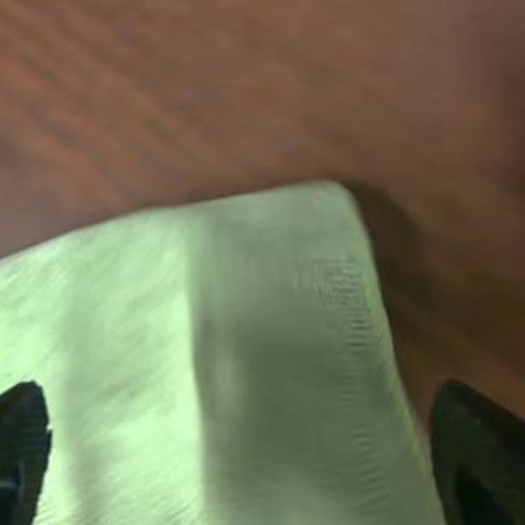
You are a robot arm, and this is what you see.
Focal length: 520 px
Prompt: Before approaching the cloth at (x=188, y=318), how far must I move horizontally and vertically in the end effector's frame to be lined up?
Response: 0.015 metres to the left; 0.027 metres down

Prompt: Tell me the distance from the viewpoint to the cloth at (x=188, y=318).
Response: 0.174 metres

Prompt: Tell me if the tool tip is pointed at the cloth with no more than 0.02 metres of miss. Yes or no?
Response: No

